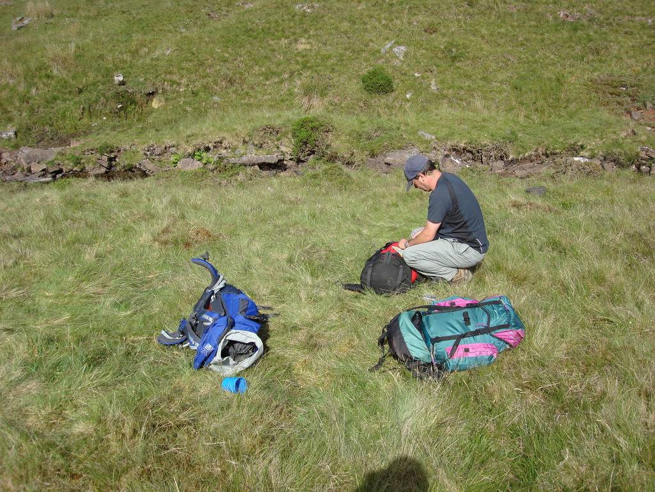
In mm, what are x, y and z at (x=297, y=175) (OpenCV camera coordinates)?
(-878, -2041, 11453)

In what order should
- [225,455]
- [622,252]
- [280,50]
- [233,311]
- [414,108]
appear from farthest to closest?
[280,50] > [414,108] > [622,252] > [233,311] > [225,455]

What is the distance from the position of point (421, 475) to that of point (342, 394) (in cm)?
79

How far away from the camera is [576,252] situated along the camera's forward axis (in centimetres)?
479

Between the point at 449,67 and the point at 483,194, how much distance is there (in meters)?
9.42

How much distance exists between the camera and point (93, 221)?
20.9 feet

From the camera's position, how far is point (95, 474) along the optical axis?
7.08ft

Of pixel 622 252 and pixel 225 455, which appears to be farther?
pixel 622 252

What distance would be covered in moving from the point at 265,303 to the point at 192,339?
1.04 metres

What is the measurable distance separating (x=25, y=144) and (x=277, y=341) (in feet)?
48.5

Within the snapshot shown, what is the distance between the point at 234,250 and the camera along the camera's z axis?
5496 millimetres

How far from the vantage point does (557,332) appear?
323 centimetres

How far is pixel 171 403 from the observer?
267 centimetres

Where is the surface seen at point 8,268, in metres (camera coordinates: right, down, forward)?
(-3.66, 0.25, 4.55)

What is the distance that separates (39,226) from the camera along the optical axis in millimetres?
5977

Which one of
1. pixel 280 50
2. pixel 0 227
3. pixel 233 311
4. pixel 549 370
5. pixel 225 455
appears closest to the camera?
pixel 225 455

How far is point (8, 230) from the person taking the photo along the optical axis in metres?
5.82

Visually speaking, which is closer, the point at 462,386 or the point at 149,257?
the point at 462,386

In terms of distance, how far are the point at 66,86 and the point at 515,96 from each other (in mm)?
16836

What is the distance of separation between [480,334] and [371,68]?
47.6ft

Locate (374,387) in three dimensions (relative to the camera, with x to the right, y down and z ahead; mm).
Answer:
(348, 1043, 2932)

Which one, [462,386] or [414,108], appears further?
[414,108]

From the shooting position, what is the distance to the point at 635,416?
7.56ft
